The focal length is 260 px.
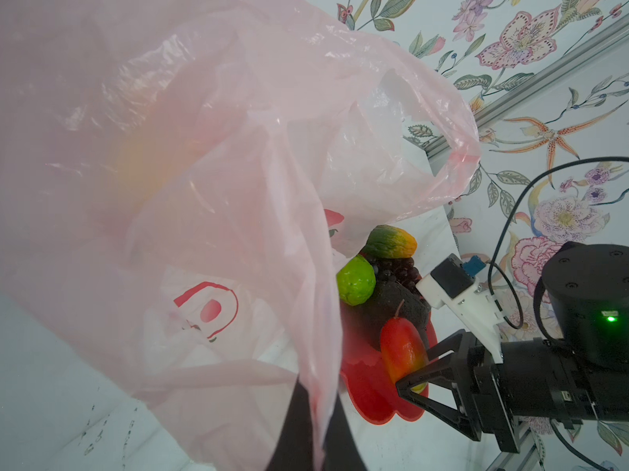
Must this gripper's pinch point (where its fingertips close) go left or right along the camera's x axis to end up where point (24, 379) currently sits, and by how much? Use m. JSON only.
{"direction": "left", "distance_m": 0.199}

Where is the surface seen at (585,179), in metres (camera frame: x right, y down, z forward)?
(0.627, -0.122, 0.604)

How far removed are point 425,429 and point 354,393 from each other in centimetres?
20.1

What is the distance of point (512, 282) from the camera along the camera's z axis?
69.3 centimetres

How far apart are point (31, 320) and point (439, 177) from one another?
34.3cm

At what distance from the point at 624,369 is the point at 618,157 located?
0.650 metres

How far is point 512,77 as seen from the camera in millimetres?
671

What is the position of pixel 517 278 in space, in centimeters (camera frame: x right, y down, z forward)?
(52.7, 10.3, 68.5)

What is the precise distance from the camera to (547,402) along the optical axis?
8.16 inches

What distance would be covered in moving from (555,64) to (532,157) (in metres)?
0.212

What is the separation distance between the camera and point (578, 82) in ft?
2.058

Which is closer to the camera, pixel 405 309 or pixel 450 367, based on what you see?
pixel 450 367

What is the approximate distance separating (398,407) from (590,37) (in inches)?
33.91

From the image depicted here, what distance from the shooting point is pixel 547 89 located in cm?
66.9

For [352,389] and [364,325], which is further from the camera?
[364,325]

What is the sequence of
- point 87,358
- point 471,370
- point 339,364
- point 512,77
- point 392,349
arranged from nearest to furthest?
point 339,364, point 87,358, point 471,370, point 392,349, point 512,77

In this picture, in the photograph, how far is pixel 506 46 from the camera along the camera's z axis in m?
0.594

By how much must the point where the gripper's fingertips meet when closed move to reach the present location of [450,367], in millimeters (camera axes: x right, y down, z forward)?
(123, 64, 145)

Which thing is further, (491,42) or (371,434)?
(491,42)

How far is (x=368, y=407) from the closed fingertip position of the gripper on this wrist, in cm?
25.1

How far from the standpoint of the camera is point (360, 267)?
13.14 inches

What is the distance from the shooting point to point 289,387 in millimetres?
264

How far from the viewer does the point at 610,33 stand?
57.5 cm

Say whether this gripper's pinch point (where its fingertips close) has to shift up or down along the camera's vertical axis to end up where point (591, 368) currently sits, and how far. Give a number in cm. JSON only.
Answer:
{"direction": "down", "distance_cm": 4.1}

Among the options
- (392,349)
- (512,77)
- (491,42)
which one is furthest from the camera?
(512,77)

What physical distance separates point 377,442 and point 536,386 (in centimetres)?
21.4

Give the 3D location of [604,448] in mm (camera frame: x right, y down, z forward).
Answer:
(595, 409, 547)
